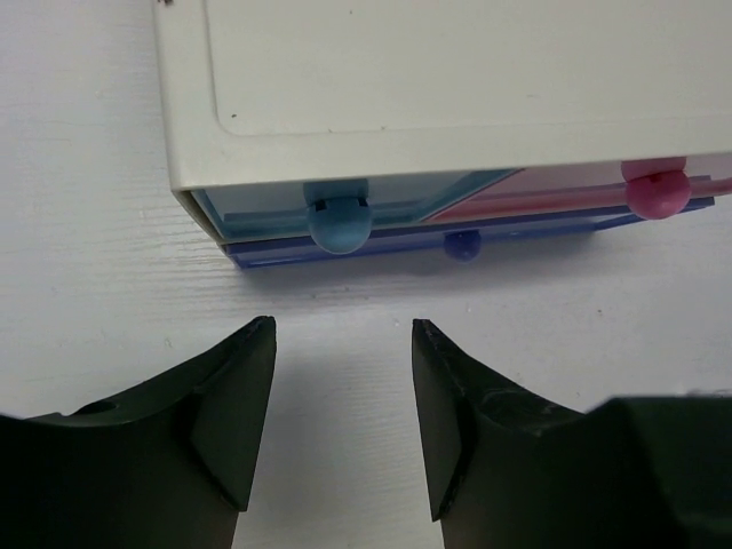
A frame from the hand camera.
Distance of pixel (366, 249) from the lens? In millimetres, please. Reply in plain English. 235 millimetres or so.
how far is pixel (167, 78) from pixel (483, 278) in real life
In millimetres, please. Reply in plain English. About 219 millimetres, straight-line.
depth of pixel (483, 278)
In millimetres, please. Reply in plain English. That's 270 millimetres.
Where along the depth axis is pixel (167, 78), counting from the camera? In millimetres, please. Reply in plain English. It's about 86 millimetres away.
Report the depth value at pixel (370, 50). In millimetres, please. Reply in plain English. Around 95 millimetres.
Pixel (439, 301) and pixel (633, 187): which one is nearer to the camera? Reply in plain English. It's pixel (633, 187).
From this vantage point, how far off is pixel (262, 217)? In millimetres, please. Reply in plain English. 136 millimetres.
